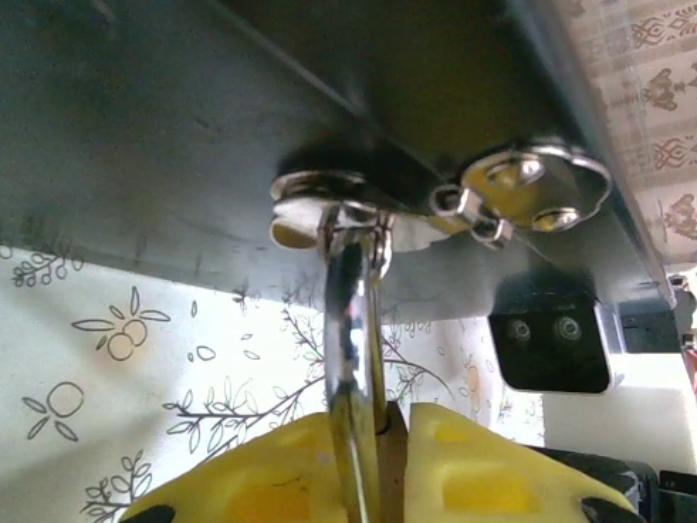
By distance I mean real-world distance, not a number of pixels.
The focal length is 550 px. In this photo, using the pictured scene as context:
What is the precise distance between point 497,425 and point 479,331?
4.7cm

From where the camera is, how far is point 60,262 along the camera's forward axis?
94mm

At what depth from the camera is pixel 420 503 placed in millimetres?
65

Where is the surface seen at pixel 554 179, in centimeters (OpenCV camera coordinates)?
(2.4, -0.9, 6.2)

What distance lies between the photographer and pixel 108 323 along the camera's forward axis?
3.94 inches

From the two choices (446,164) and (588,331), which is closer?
(446,164)

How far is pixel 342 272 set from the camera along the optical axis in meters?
0.066

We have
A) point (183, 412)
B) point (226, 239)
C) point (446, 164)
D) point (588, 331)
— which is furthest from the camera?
point (588, 331)

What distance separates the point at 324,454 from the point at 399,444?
0.011 meters

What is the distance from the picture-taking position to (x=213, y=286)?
4.69 inches

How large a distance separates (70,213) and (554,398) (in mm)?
169

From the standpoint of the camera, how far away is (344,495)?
66 mm

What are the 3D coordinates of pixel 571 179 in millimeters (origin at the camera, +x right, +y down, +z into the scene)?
(26, -9, 62)

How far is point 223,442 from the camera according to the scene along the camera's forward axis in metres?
0.120

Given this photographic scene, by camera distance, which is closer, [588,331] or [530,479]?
[530,479]

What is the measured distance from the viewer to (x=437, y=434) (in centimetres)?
8.2

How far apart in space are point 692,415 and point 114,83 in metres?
0.185
